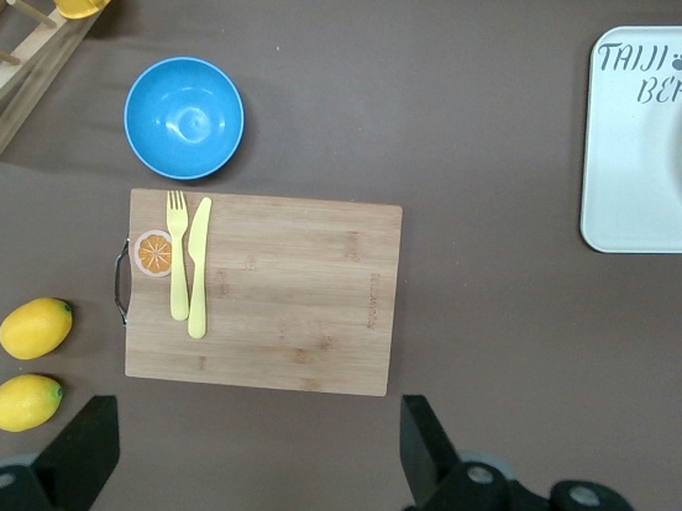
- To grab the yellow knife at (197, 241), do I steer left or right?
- Looks like left.
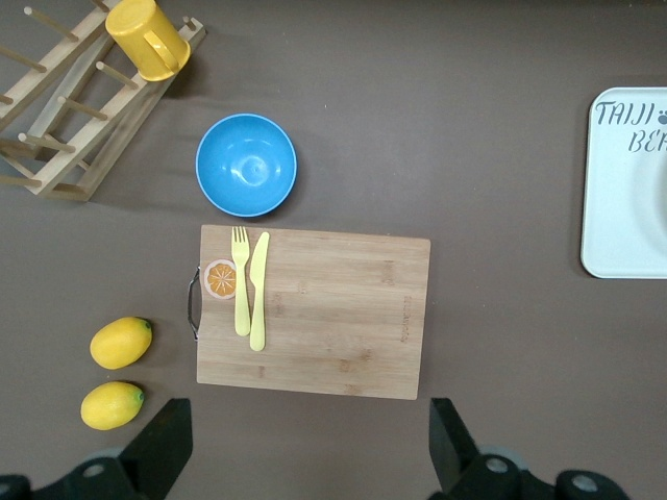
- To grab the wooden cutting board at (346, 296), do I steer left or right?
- Looks like right.
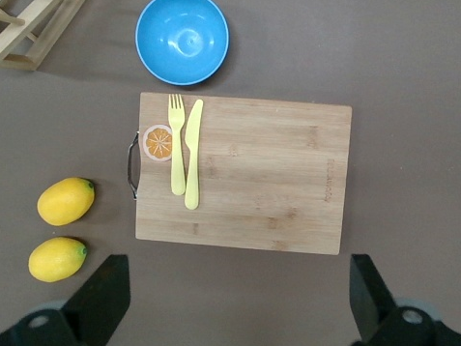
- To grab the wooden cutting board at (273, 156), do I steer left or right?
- Looks like right.
